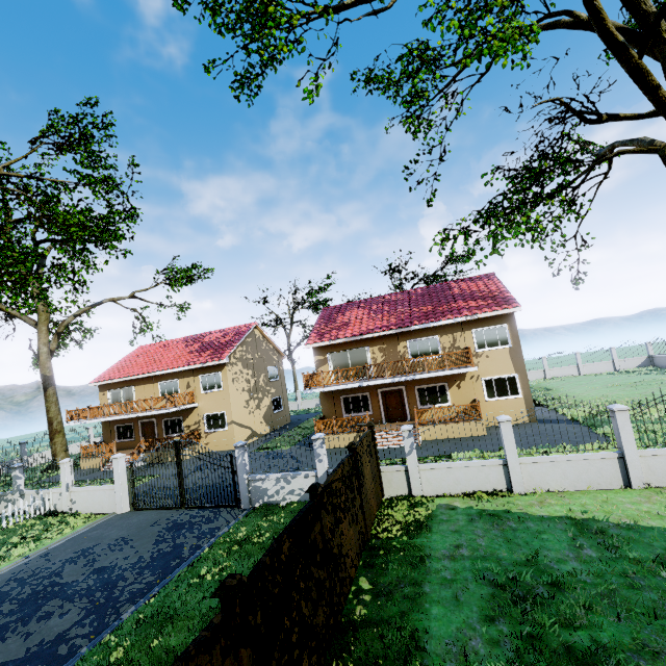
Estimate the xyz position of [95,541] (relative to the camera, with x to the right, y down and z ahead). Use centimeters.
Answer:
(-869, 762, 1216)

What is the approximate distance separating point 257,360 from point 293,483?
728 inches

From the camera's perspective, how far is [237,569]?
339 inches

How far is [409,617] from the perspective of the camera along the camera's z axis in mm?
6121

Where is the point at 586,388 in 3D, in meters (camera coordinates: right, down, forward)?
(19.97, 4.39, 26.25)

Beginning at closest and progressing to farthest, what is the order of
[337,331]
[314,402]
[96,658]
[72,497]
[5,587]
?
1. [96,658]
2. [5,587]
3. [72,497]
4. [337,331]
5. [314,402]

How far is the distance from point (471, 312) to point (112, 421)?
97.7ft

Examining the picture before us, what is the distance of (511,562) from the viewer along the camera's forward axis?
7.18 metres

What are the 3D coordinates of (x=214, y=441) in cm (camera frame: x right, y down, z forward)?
(-902, 831, 2544)

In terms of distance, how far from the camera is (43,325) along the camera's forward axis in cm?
2827

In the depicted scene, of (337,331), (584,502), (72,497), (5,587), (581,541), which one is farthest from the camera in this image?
(337,331)

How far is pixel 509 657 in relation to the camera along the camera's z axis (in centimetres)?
511

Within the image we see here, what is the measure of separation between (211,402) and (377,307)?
576 inches

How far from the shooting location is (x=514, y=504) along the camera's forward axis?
9.66 m

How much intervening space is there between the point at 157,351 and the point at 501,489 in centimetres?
2990

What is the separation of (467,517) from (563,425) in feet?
39.7

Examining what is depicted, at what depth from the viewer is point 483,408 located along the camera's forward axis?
66.2 feet

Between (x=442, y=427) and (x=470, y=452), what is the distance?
3.70m

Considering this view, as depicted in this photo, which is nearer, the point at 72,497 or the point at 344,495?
the point at 344,495

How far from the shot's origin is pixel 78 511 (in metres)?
15.7

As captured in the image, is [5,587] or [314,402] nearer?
[5,587]

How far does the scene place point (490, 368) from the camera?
794 inches

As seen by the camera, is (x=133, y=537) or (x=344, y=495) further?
(x=133, y=537)
